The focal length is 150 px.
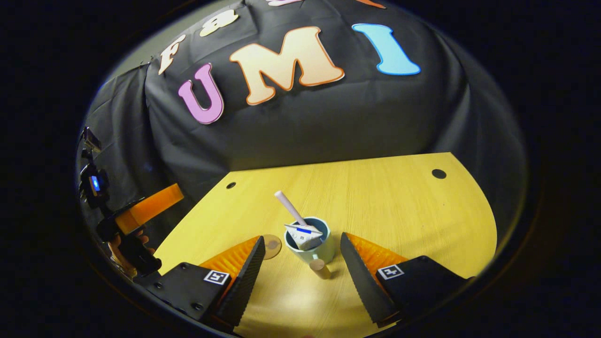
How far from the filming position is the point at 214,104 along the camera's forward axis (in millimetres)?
522

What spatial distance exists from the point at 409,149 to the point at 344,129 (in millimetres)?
290

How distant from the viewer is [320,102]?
474 millimetres

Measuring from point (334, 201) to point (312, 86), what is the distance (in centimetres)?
43.4

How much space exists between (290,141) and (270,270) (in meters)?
0.506

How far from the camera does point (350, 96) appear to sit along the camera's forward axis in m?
0.436

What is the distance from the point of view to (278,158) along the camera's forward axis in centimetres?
64.5

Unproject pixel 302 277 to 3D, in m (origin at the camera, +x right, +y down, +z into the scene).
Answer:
(0.001, 0.231, 0.227)

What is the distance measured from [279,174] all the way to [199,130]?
1.508 ft

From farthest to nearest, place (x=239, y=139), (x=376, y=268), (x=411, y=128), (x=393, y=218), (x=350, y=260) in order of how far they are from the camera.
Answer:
(x=239, y=139) > (x=411, y=128) > (x=393, y=218) > (x=350, y=260) > (x=376, y=268)

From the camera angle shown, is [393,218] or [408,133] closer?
[393,218]

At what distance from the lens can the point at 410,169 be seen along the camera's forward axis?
0.424 metres

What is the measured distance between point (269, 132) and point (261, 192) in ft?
0.892

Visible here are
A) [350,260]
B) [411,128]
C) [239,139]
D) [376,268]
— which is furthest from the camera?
[239,139]

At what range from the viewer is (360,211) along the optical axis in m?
0.342

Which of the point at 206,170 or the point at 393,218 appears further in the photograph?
the point at 206,170

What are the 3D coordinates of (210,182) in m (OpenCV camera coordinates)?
(-0.517, 0.061, 0.744)

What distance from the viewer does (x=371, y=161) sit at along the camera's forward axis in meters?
0.536

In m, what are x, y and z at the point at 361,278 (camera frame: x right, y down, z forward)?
(0.042, 0.085, 0.075)

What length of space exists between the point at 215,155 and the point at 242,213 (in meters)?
0.420

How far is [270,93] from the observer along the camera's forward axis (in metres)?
0.482

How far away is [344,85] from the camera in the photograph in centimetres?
41.6
